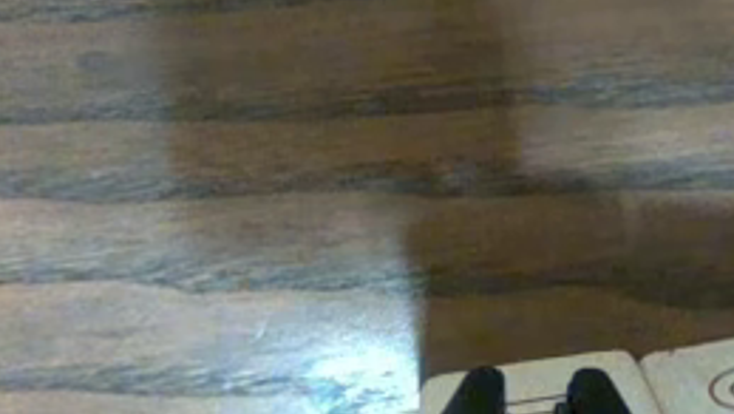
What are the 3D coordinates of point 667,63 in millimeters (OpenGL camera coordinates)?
(39, 18, -115)

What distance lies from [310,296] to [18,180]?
0.128 feet

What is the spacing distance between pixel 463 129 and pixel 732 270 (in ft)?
0.14

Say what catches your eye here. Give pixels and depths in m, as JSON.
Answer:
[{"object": "cube", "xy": [534, 389], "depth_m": 0.122}]

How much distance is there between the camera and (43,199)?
0.12 metres

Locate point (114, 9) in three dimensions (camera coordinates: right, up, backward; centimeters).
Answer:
(-3.0, 2.4, -11.7)

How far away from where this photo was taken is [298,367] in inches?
5.08

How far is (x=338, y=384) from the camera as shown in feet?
0.42

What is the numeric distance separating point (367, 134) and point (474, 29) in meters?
0.02

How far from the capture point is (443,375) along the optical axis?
12.8 cm

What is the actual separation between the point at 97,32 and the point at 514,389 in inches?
2.72

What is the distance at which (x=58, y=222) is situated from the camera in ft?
0.41

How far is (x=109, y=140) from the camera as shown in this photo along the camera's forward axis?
0.400 ft

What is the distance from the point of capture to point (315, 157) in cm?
12.1

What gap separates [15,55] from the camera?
12.0 cm
